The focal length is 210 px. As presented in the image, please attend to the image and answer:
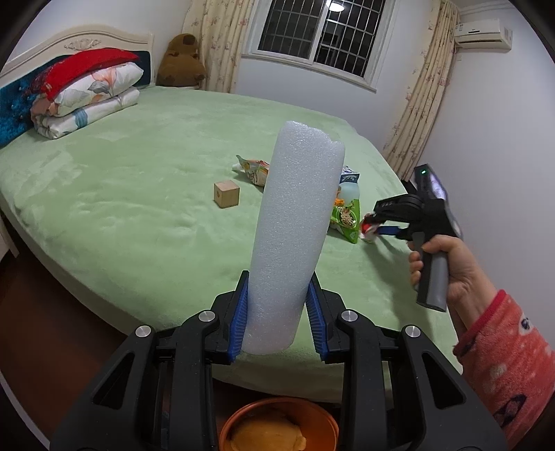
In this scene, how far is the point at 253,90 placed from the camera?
80.41 inches

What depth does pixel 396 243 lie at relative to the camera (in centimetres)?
38.4

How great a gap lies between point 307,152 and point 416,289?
0.232 m

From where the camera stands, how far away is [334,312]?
79 mm

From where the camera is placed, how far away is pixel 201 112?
0.881 m

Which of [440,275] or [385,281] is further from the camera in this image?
[385,281]

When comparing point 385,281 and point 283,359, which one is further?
point 385,281

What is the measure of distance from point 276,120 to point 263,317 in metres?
1.040

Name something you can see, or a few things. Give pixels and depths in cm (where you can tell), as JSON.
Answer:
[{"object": "white foam tube", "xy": [295, 229], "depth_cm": 9.1}, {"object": "small wooden cube", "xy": [226, 194], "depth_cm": 34.8}, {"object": "brown plush toy", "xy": [182, 62], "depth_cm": 157.9}, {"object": "orange bin", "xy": [278, 427]}, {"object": "green bed", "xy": [139, 194], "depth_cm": 33.2}]

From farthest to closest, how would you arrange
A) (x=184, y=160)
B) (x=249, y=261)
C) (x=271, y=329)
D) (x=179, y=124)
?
(x=179, y=124), (x=184, y=160), (x=249, y=261), (x=271, y=329)

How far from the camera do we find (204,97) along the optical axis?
49.13 inches

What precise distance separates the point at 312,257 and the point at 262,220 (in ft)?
0.092

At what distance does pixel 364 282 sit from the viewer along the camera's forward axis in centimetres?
28.7

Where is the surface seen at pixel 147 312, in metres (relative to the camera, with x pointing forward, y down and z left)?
(0.214, 0.108, 0.163)

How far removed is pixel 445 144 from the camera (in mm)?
1540

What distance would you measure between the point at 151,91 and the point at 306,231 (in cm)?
201.1

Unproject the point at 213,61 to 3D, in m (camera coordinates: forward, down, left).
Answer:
(1.754, -1.795, 0.711)

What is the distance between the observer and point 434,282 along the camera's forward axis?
0.623 feet
